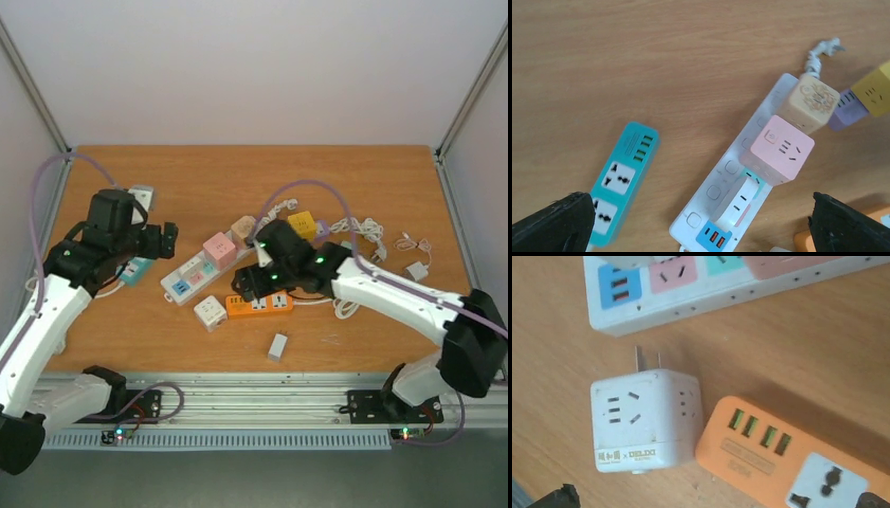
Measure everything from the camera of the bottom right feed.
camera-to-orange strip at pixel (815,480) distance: 191mm
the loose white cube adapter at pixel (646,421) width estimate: 70mm
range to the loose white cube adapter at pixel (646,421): 201mm
